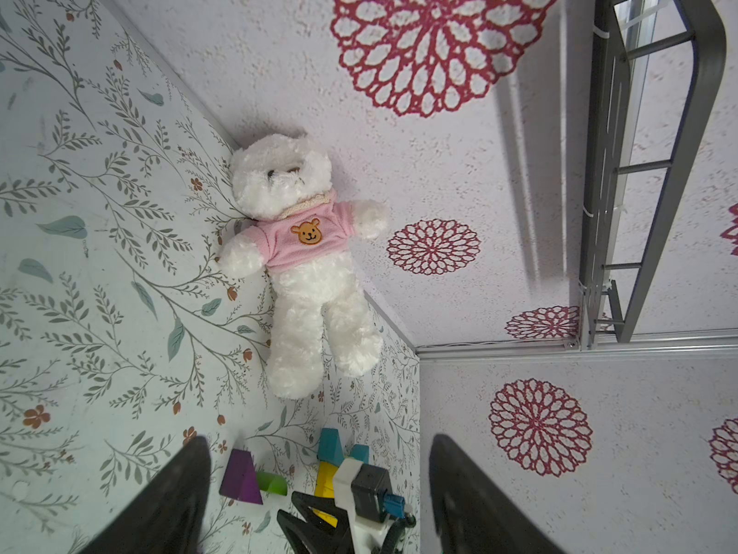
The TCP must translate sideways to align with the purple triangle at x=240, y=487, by 2.0 centimetres left.
